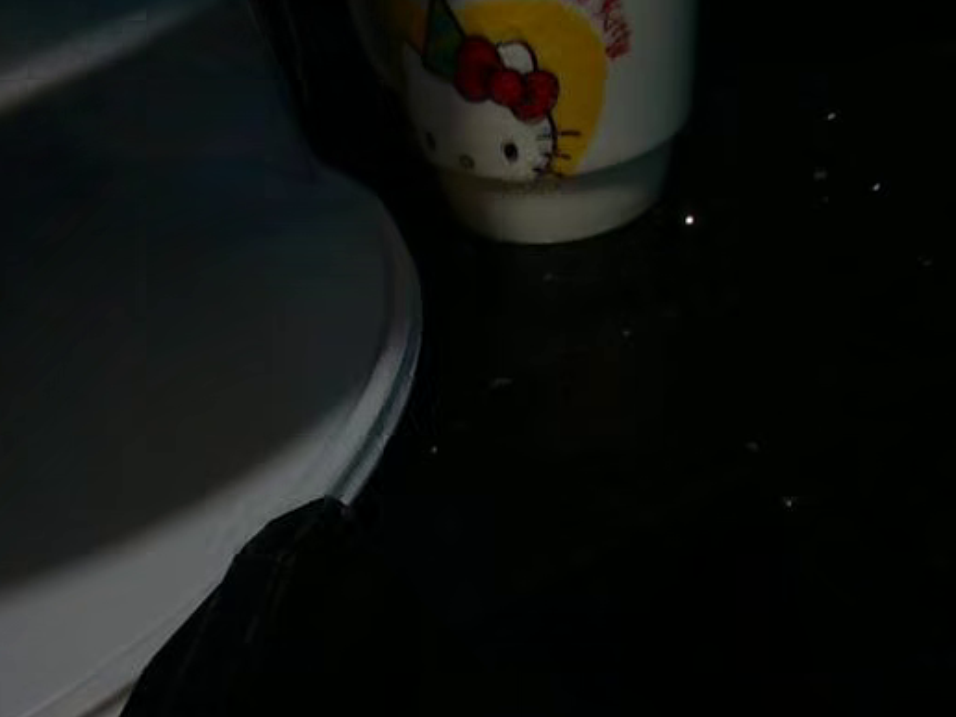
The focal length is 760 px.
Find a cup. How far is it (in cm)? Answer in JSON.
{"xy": [541, 73], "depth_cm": 18.3}
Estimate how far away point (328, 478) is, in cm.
12.3
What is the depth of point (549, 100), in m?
0.187
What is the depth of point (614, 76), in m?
0.186
